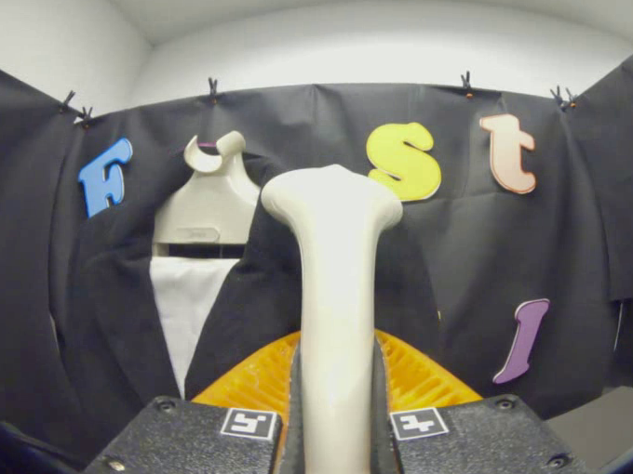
<question>depth of the dark suit jacket at (110, 310)
Report lengths in centimeters.</question>
<answer>21 cm</answer>
<question>Give me the range from the camera to the spot at (125, 379). Report lengths in centimeters.</question>
<answer>20 cm</answer>
<question>What's the camera's distance to the spot at (172, 25), in centimeters?</question>
<answer>133 cm</answer>
